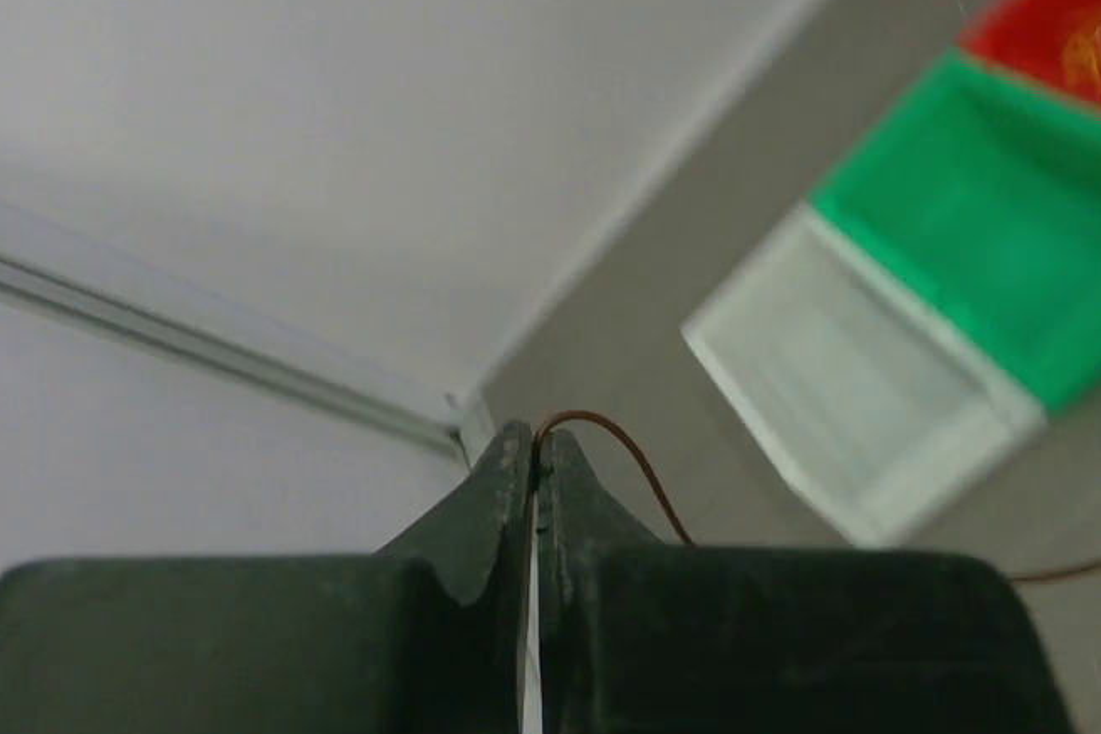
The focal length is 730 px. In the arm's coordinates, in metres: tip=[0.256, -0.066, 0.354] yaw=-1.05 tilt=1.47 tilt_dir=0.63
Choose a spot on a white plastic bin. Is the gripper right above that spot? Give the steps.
White plastic bin: at (881, 410)
Spot straight below the gripper: (1062, 635)
Error right in the picture: about -0.056 m
Error up in the picture: about 0.145 m
Picture right, in the arm's axes = (cos(yaw), sin(yaw)) = (cos(-1.05), sin(-1.05)) = (0.498, -0.867)
Picture up, in the arm's axes = (-sin(yaw), cos(yaw)) = (0.867, 0.498)
Move = error right * picture right + error up * picture up = -0.056 * (0.498, -0.867) + 0.145 * (0.867, 0.498) = (0.098, 0.121) m
Goal = tip + move = (0.256, -0.066) + (0.098, 0.121) = (0.354, 0.055) m
Distance to move = sqrt(0.098^2 + 0.121^2) = 0.156 m
Lined up (within 0.02 m)? 0.156 >= 0.02, so no
